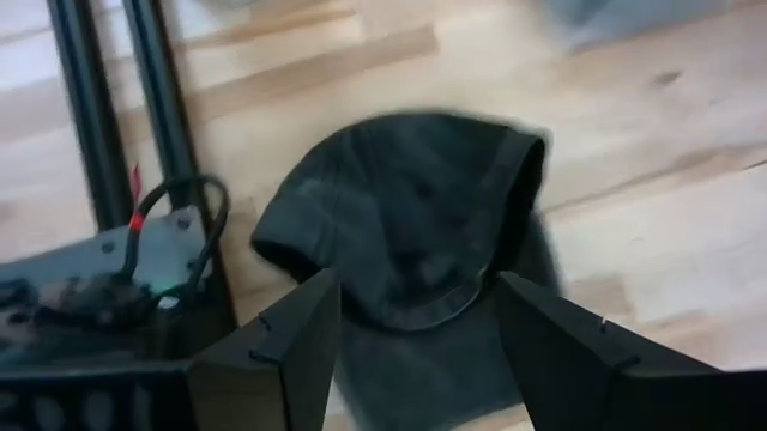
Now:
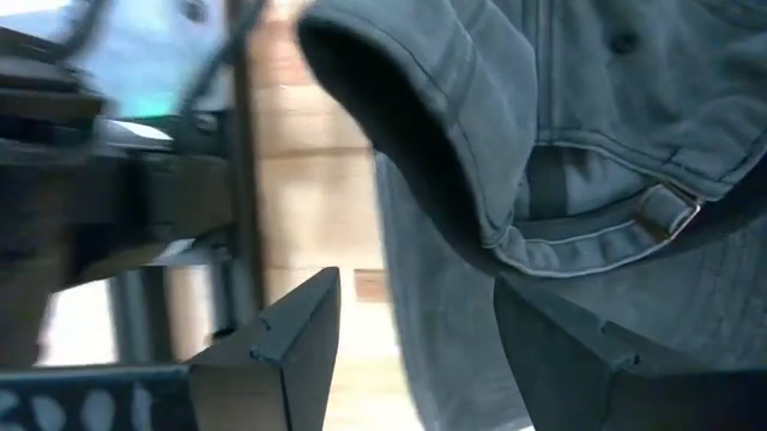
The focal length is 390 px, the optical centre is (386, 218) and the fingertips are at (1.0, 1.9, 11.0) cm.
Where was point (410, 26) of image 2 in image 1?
[300, 232]
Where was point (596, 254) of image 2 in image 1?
[447, 308]
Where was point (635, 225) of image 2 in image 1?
[464, 286]
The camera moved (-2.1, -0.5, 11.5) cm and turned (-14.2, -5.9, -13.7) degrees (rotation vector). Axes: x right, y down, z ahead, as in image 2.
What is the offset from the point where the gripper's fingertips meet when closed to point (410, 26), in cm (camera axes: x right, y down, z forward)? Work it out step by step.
Match in image 1: (300, 232)
Lens distortion: small
Corrected for the turn = (300, 232) rotated by (14.2, 5.9, 13.7) degrees = (350, 119)
Shift in y = 119 - 26 = 93 px
Pixels from centre = 119 - 218 = -99 px
Depth = (focal length · move down - pixels from centre · move ahead) / shift = (390 · (-0.5) - (-99) · 11.5) / 93 = (-195 - (-1138.5)) / 93 = 943.5 / 93 = 10.1 cm
Right of the camera = (x - centre x) · depth / focal length = (410 - 386) · 10.1 / 390 = 0.6 cm
Down from the camera = (y - centre y) · depth / focal length = (26 - 218) · 10.1 / 390 = -5.0 cm
From the fingertips = (right, down, depth) - fingertips = (0.6, -5.0, 10.1) - (1.0, 1.9, 11.0) = (-0.4, -6.9, -0.9) cm
Between the fingers? no
